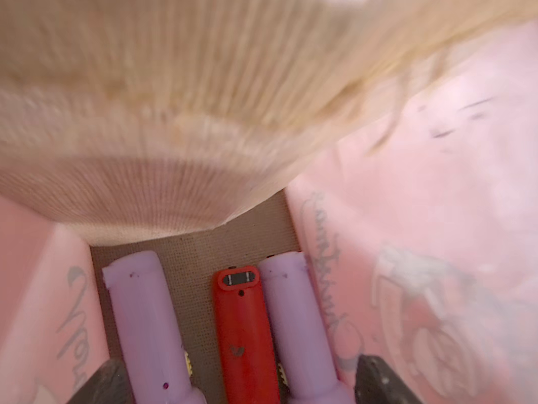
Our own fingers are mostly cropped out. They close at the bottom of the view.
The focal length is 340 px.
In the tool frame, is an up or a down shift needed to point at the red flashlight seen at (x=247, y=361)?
It's down.
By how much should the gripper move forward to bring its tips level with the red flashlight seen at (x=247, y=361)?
8.4cm in the pointing direction.
